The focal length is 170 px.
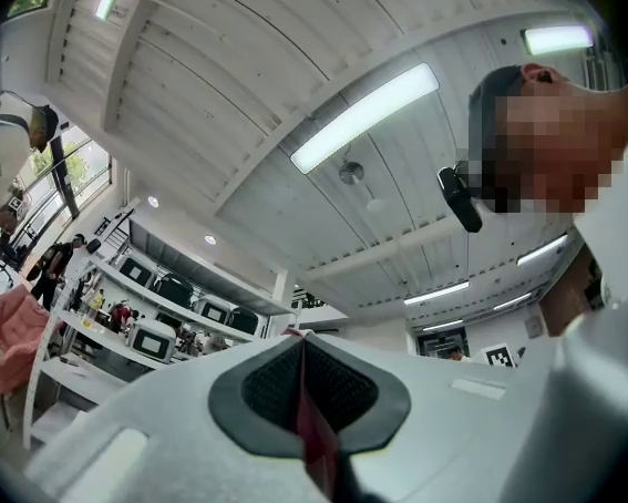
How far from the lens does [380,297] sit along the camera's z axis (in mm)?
3974

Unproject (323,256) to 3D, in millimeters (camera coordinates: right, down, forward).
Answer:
(173, 86, 2895)

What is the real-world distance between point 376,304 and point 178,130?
5134 mm

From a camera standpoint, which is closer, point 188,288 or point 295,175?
point 188,288

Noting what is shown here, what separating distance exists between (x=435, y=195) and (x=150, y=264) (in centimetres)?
305.2

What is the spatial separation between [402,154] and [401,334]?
5.078 m

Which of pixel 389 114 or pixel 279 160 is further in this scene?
pixel 279 160

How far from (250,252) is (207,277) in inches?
42.31

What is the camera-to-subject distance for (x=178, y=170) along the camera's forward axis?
1705 millimetres

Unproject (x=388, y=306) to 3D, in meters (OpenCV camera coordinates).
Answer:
(1.999, 1.459, 4.212)

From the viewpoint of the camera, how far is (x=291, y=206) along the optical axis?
2.141 metres

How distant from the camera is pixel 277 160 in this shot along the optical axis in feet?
5.408

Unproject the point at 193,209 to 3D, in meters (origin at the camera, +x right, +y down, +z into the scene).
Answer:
(-1.615, -0.570, 1.905)

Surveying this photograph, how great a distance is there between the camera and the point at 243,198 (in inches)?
81.79

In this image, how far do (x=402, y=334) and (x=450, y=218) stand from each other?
411.2cm

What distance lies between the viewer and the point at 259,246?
2.569 metres

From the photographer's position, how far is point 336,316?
504.4 centimetres

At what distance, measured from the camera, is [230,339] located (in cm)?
178.6

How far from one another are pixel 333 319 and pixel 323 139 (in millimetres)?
4986

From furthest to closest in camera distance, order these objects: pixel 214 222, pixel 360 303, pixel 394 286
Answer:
pixel 360 303, pixel 394 286, pixel 214 222

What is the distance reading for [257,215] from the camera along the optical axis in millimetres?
2297

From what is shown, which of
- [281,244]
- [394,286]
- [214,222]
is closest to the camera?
[214,222]

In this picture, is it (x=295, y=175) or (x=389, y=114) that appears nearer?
(x=389, y=114)
